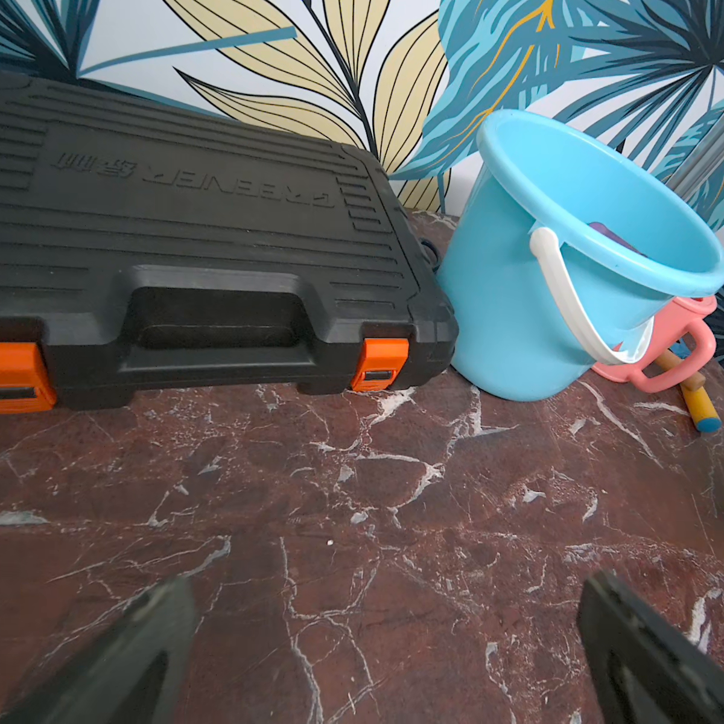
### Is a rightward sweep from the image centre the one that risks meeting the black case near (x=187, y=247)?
No

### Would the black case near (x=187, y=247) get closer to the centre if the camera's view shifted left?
Yes

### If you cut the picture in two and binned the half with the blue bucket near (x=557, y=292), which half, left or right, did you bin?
Right

